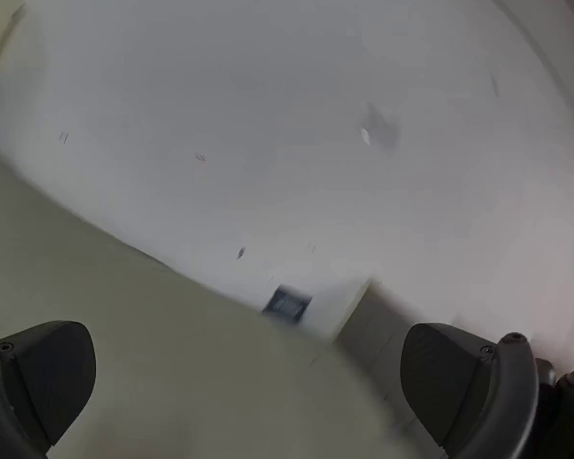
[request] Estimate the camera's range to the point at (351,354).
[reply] That's 1114 millimetres.
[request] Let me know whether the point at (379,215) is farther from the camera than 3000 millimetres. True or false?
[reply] false
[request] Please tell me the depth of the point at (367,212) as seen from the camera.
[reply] Estimated at 1238 millimetres.
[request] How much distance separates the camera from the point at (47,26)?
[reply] 794 millimetres or so.
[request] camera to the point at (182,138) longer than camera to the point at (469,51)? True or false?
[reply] false
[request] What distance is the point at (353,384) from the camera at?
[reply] Roughly 913 millimetres.
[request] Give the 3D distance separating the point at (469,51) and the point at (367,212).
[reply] Best guess: 1262 millimetres.
